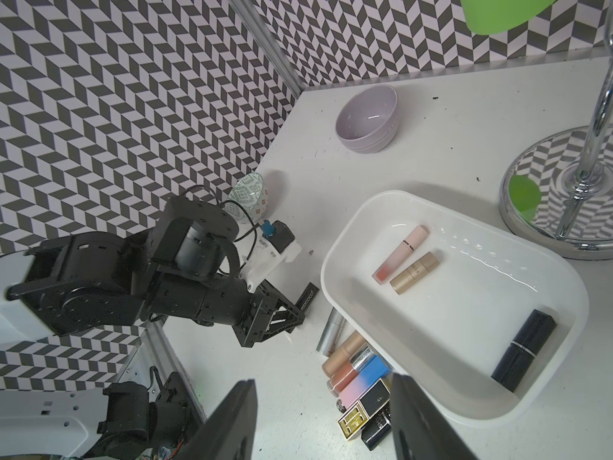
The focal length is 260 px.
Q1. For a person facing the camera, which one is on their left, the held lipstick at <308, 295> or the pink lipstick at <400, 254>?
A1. the pink lipstick

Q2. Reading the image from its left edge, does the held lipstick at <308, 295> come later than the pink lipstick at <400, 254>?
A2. no

